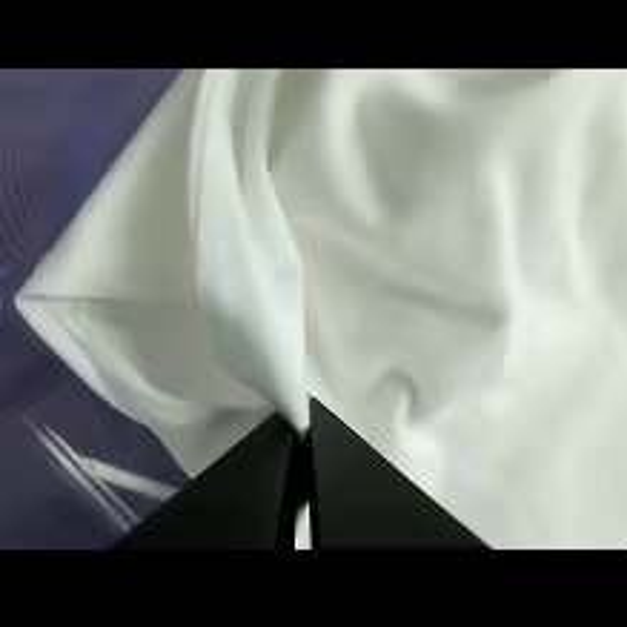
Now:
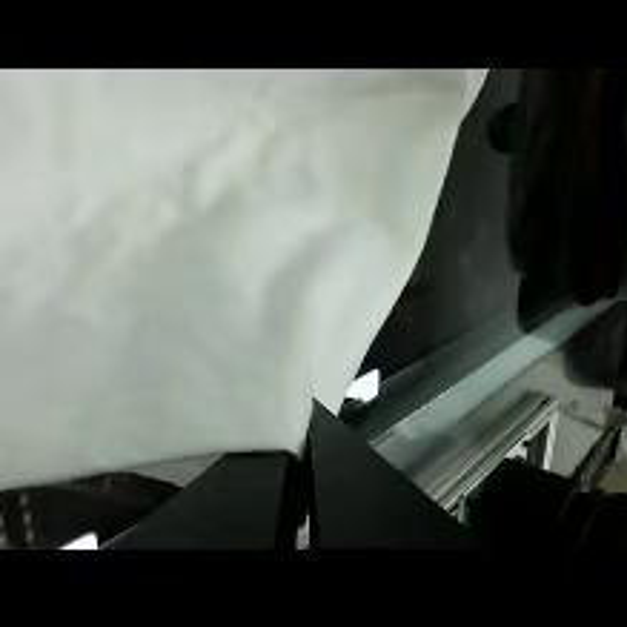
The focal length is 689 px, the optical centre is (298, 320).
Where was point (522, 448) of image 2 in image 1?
out of view
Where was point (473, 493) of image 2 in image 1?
out of view
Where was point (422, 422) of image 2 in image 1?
out of view
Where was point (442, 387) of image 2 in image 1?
out of view
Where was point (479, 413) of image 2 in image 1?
out of view
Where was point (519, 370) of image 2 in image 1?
out of view
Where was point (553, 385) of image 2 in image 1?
out of view
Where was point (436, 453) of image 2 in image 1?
out of view
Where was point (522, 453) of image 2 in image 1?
out of view
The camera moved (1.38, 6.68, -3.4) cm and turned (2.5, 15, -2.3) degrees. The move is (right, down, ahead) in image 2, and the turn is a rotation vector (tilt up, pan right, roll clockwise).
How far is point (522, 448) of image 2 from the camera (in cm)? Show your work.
Match in image 1: out of view, so can't triangulate
Depth ≈ 69.5 cm
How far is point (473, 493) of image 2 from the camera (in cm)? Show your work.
Match in image 1: out of view, so can't triangulate
Depth ≈ 61.0 cm
